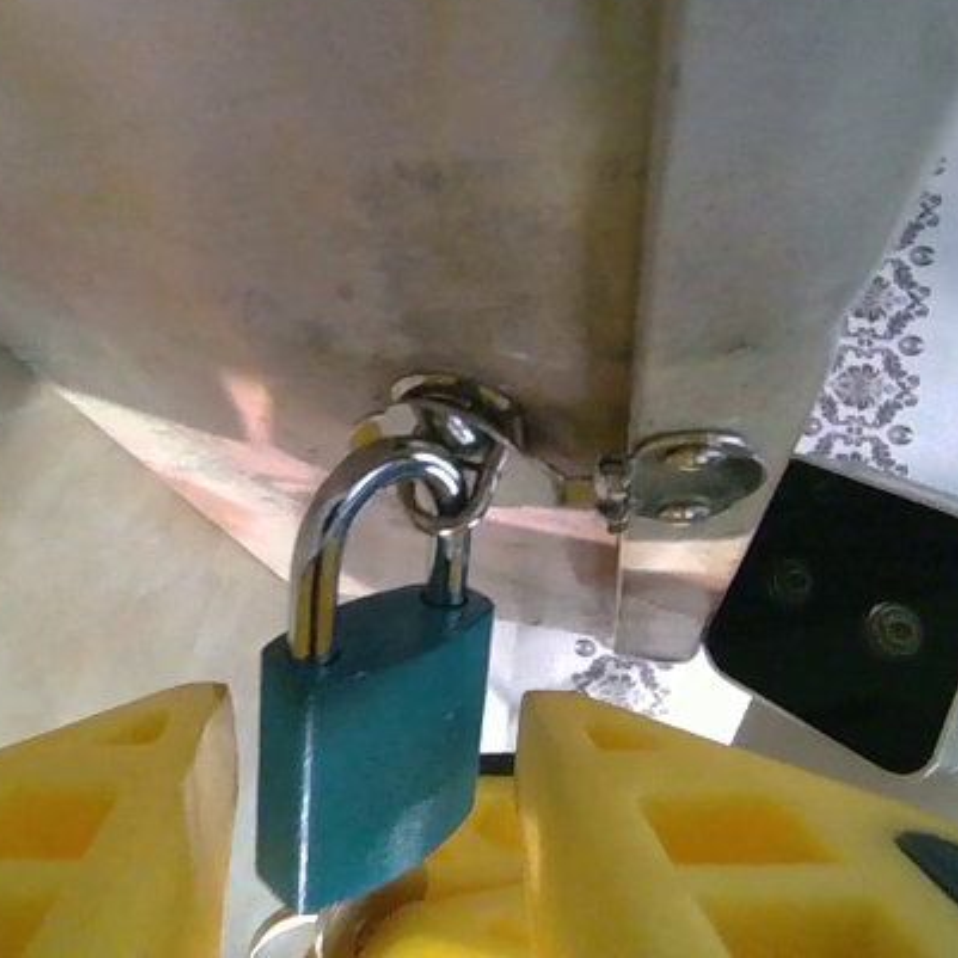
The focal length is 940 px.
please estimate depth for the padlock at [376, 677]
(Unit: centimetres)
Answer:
Somewhere near 8.6 cm.
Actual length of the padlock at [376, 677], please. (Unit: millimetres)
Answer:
It's about 44 mm long.
